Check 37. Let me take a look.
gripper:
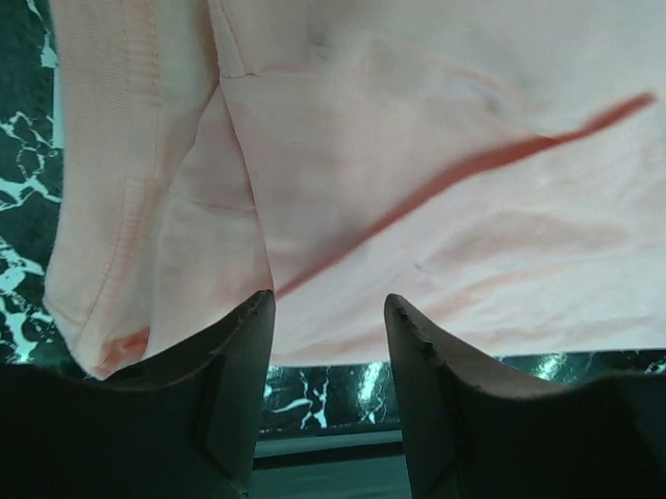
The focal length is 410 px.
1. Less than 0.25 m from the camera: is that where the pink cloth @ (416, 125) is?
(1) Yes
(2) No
(1) Yes
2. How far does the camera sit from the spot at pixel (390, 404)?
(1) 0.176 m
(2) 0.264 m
(2) 0.264 m
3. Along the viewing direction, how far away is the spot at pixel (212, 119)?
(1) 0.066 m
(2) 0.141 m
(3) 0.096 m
(2) 0.141 m
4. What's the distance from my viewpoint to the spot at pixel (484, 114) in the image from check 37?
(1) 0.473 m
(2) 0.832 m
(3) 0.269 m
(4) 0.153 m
(4) 0.153 m
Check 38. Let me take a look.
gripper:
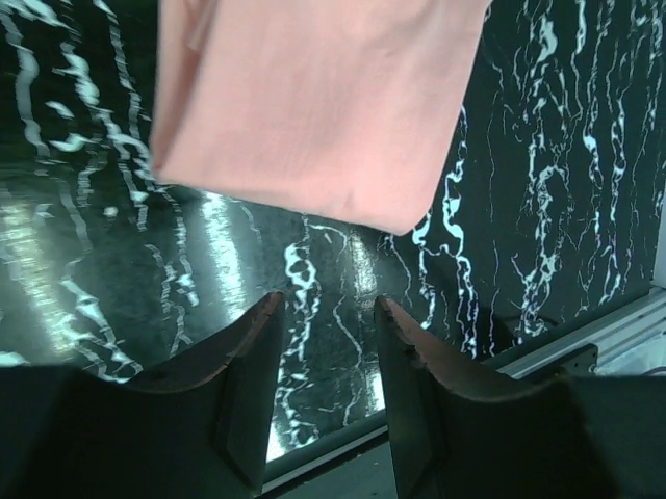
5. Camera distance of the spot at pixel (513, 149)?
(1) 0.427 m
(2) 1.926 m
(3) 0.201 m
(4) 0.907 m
(1) 0.427 m
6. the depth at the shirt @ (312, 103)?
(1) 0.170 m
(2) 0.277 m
(2) 0.277 m
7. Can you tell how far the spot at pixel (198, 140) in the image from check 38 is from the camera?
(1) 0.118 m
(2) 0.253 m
(2) 0.253 m
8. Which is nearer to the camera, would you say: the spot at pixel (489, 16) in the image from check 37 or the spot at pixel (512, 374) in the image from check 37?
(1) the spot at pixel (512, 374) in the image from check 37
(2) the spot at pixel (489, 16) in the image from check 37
(1) the spot at pixel (512, 374) in the image from check 37
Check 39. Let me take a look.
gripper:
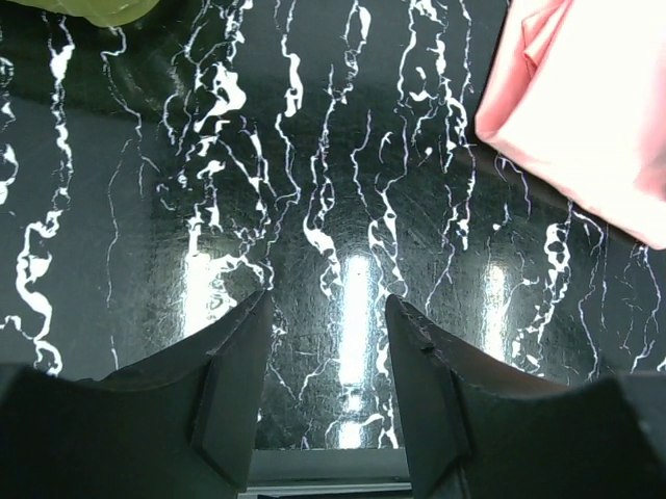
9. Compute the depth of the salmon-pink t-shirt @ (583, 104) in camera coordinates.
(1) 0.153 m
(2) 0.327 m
(2) 0.327 m
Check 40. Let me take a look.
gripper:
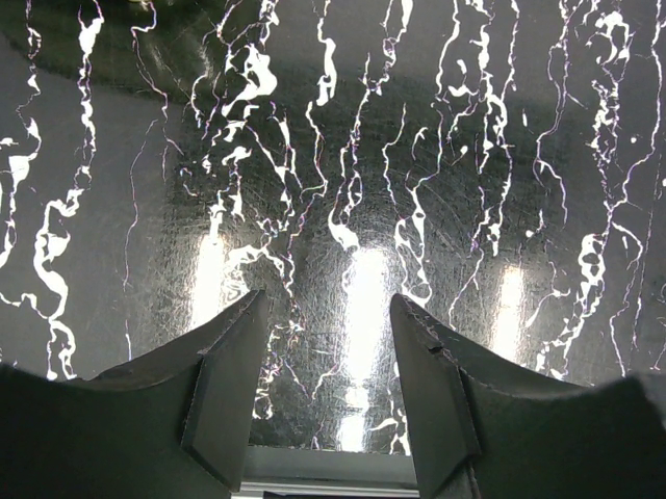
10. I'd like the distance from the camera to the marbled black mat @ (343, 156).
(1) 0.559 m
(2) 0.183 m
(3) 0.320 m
(3) 0.320 m
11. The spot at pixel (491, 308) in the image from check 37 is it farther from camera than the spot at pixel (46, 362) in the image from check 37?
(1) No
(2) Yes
(2) Yes
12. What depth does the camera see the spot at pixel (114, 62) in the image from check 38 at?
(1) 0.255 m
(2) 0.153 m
(1) 0.255 m
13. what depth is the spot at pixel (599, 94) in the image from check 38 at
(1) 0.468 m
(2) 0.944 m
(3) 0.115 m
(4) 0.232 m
(1) 0.468 m
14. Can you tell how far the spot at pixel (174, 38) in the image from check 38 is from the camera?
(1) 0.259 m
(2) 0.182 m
(1) 0.259 m
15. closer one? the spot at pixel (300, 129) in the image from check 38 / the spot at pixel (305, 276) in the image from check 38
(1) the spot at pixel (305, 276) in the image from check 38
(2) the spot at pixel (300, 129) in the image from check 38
(2) the spot at pixel (300, 129) in the image from check 38
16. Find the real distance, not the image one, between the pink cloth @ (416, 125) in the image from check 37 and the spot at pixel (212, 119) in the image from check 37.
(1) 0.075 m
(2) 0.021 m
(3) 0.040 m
(1) 0.075 m
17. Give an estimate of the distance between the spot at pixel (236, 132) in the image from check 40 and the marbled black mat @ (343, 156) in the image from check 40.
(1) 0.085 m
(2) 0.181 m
(1) 0.085 m
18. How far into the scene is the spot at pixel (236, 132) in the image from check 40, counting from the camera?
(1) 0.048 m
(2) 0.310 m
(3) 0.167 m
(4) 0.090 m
(2) 0.310 m
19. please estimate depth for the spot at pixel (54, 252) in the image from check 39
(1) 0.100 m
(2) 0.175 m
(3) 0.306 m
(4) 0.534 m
(3) 0.306 m
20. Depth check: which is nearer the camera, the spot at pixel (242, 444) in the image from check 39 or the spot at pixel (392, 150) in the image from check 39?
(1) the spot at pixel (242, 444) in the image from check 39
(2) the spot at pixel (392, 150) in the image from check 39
(1) the spot at pixel (242, 444) in the image from check 39
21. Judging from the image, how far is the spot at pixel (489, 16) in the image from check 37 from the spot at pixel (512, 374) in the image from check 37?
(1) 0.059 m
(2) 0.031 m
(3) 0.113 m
(3) 0.113 m
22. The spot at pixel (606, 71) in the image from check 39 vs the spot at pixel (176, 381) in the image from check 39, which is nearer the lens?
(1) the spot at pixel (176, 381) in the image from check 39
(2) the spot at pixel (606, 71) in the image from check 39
(1) the spot at pixel (176, 381) in the image from check 39
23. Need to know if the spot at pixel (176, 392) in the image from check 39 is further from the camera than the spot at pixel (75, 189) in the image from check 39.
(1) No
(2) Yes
(1) No
